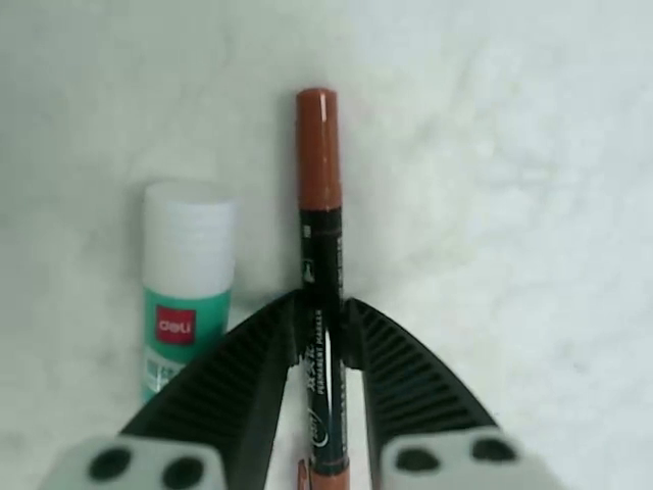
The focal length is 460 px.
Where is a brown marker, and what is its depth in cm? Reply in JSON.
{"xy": [318, 204], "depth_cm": 12.0}
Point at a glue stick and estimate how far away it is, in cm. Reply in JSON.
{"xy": [186, 277], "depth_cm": 11.2}
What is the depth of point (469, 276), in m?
0.136
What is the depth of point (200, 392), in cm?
9.5
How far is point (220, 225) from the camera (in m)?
0.113
